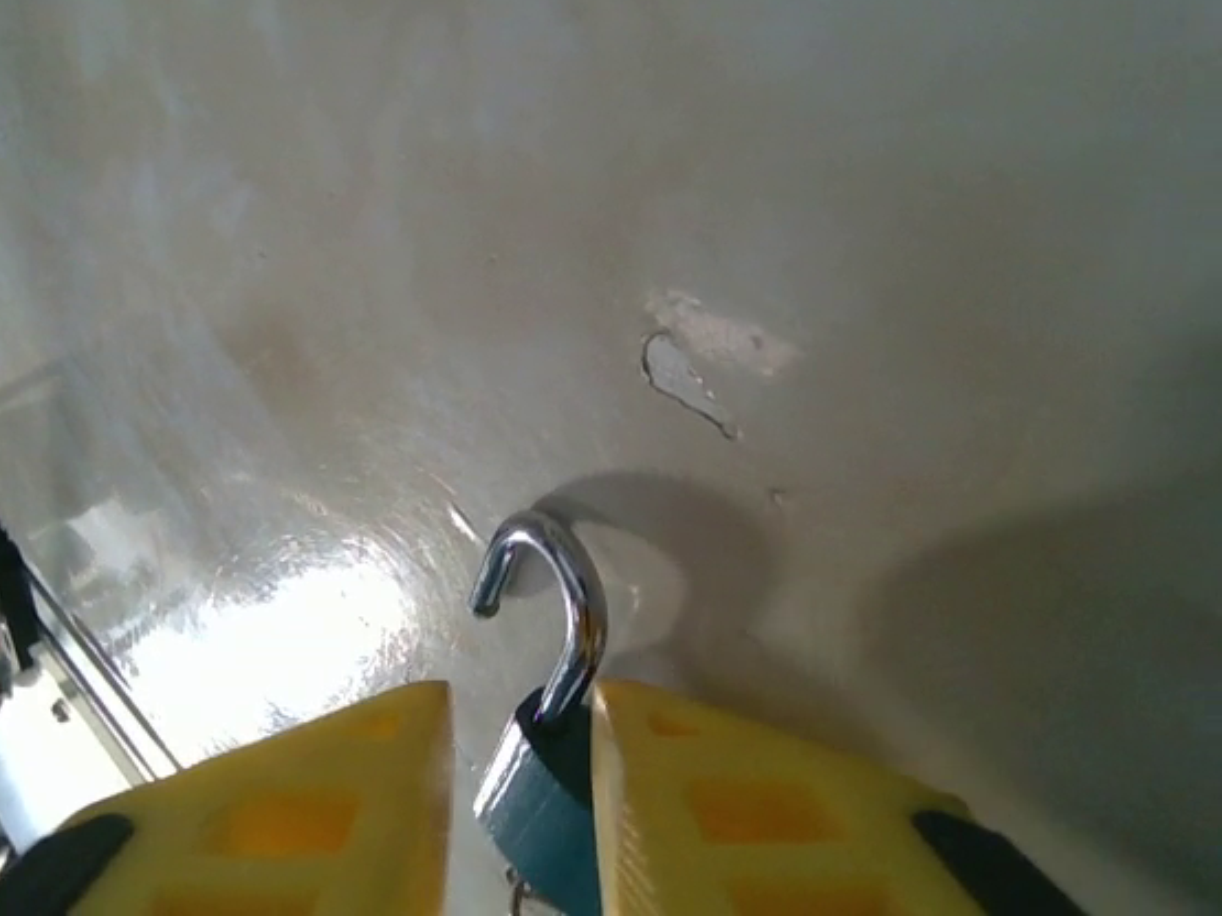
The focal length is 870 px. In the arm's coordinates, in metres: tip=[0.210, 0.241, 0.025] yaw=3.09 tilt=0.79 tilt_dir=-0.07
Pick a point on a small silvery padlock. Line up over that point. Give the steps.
Small silvery padlock: at (533, 793)
Where the gripper would land: (584, 677)
Offset right in the image: about -0.001 m
Offset up in the image: about -0.014 m
Image right, in the arm's axes = (cos(yaw), sin(yaw)) = (cos(3.09), sin(3.09)) = (-0.999, 0.052)
Image up, in the arm's axes = (-sin(yaw), cos(yaw)) = (-0.052, -0.999)
Move = offset right * image right + offset up * image up = -0.001 * (-0.999, 0.052) + (-0.014) * (-0.052, -0.999) = (0.002, 0.014) m
Target = tip + move = (0.210, 0.241) + (0.002, 0.014) = (0.212, 0.255) m
Length of the move = sqrt(0.002^2 + 0.014^2) = 0.014 m
Already lined up (within 0.02 m)? 0.014 < 0.02, so yes
